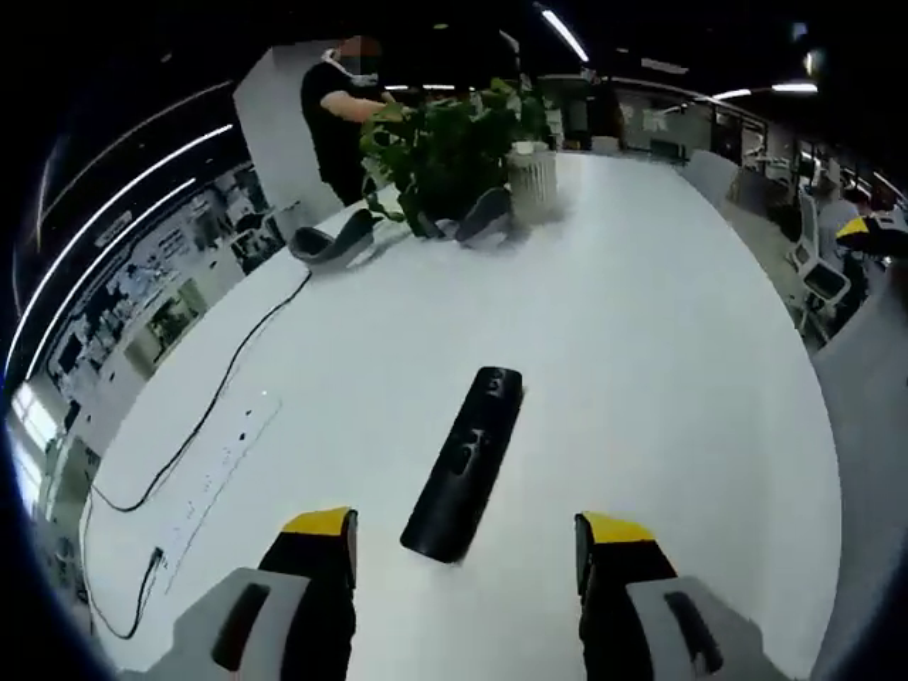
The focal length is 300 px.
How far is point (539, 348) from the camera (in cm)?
27.3
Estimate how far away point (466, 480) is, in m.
0.181
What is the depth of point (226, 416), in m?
0.279
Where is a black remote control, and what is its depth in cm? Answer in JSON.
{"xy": [443, 524], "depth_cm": 16.2}
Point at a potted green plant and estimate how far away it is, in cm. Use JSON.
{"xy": [440, 149], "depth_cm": 38.5}
